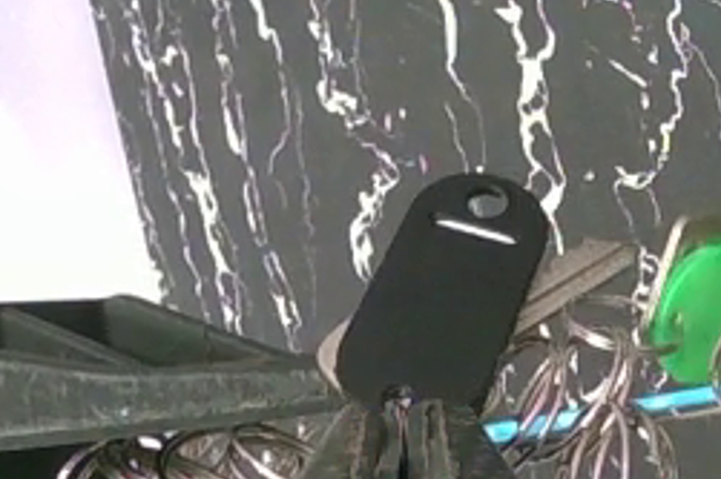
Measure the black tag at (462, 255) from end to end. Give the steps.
Actual span ~ 3.3 cm
Edges: (406, 389), (495, 177)
Span in the image = sqrt((495 - 406)**2 + (389 - 177)**2) = 230 px
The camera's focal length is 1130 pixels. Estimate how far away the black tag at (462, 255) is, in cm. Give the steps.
Depth = focal length * actual span / span in the image = 1130 * 3.3 / 230 = 16.2 cm
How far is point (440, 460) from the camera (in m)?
0.122
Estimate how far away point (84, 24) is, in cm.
75.2
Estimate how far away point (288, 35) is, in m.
0.547
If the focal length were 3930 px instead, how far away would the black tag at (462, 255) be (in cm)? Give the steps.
Depth = focal length * actual span / span in the image = 3930 * 3.3 / 230 = 56.4 cm
